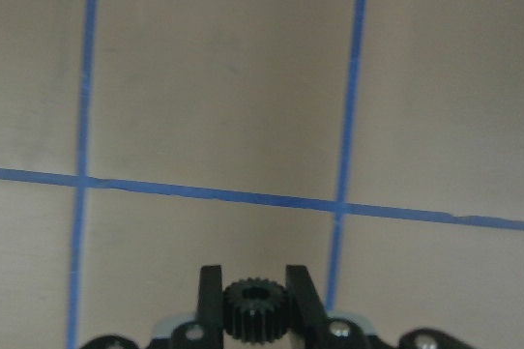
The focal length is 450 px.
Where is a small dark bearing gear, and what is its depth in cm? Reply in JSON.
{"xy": [255, 305], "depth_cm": 13.7}
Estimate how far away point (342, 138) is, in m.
0.413
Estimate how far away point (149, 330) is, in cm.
42.2
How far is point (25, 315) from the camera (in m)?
0.417
